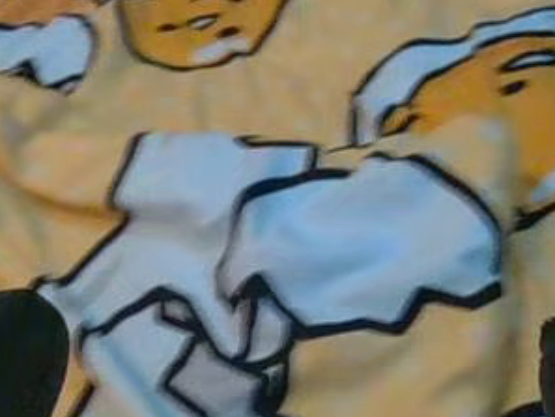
Pixel (412,345) appears at a camera distance of 28.2 centimeters.
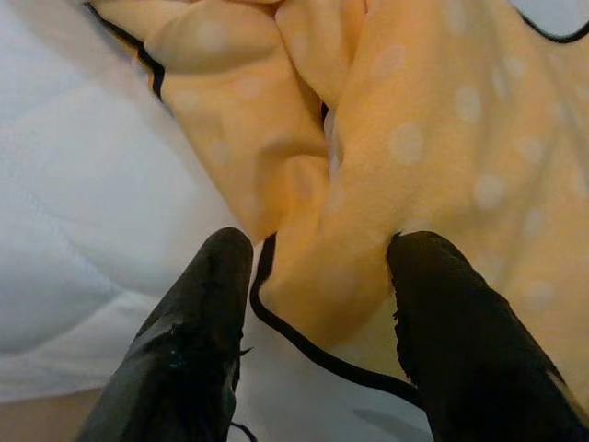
The yellow blanket @ (367,166) appears at a camera distance of 10.1 centimeters.
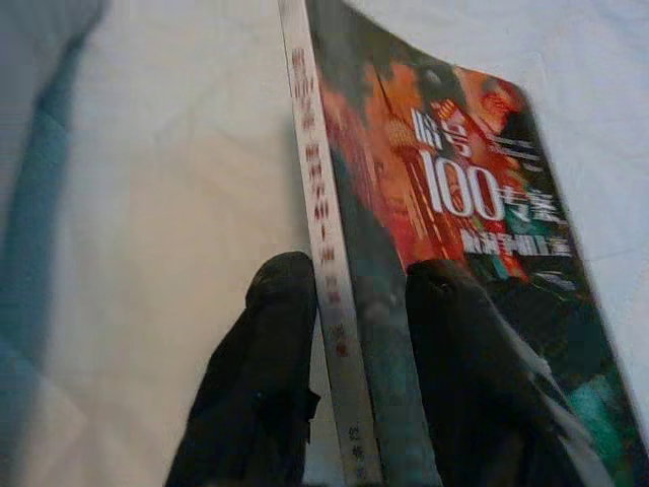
The dark paperback book @ (447,244) appears at a camera distance of 15.1 centimeters.
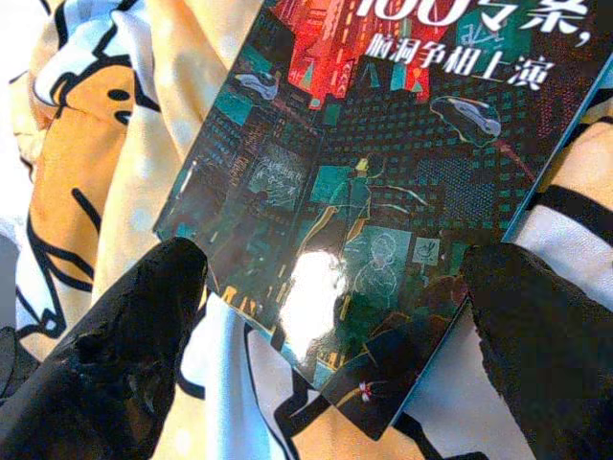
Pixel (266,292) appears at a camera distance of 14.6 centimeters.
